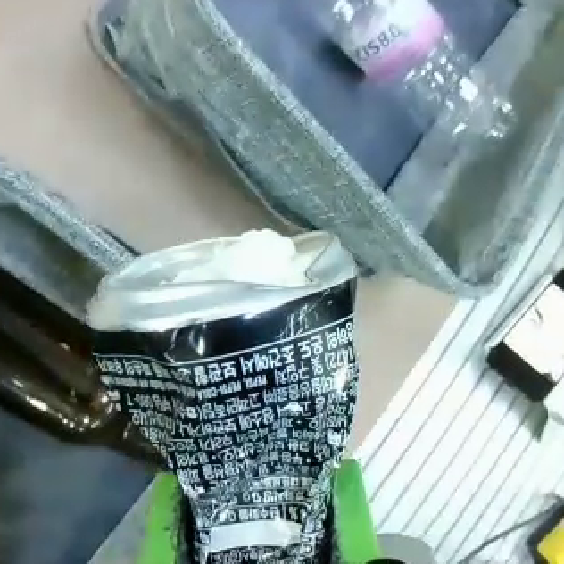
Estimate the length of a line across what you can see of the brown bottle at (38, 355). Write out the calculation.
Actual size ~ 5.1 cm
Endpoints: (4, 408), (67, 313)
Apparent size = sqrt((67 - 4)**2 + (408 - 313)**2) = 114 px
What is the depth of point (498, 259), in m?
0.314
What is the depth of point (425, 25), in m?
0.308
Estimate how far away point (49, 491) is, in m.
0.339
